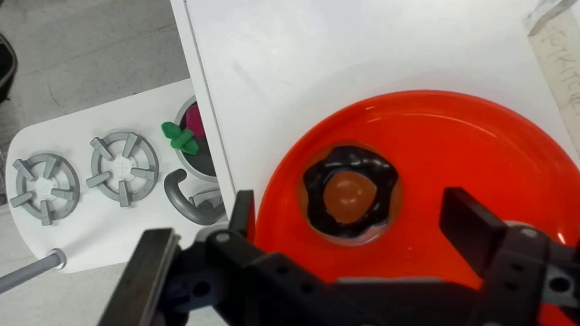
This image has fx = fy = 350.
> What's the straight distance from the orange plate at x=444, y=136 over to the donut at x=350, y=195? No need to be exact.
roughly 64 mm
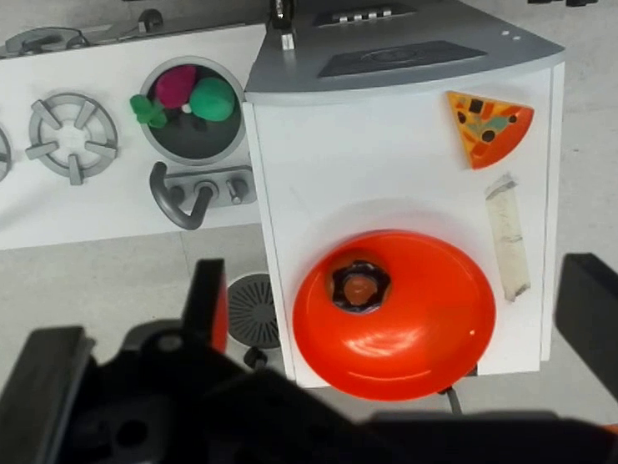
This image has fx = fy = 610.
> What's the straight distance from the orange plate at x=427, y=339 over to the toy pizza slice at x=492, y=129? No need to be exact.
roughly 215 mm
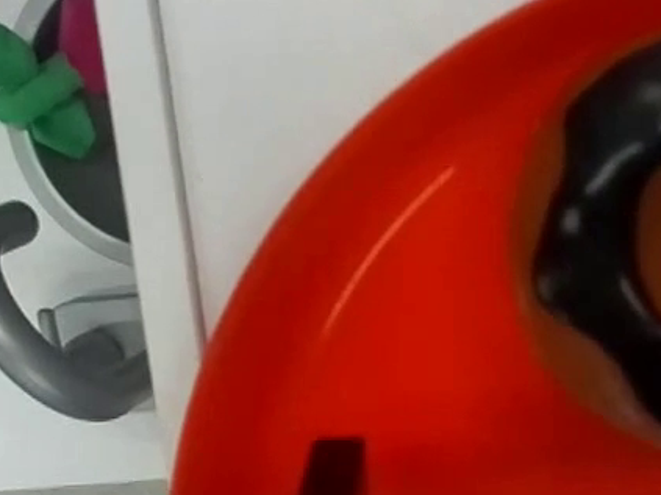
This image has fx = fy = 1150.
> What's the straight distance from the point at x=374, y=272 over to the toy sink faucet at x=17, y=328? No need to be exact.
roughly 303 mm
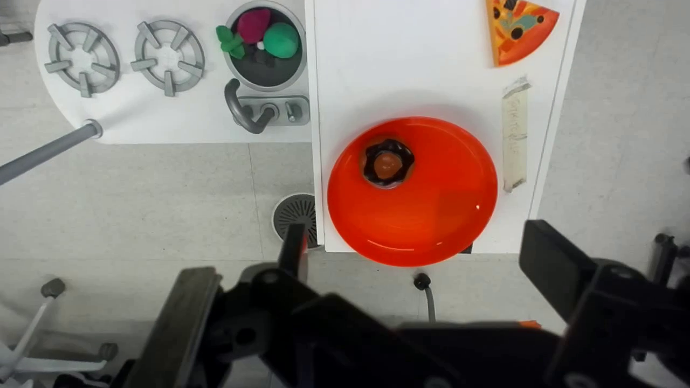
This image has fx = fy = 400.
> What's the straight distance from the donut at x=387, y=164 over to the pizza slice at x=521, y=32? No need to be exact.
roughly 175 mm
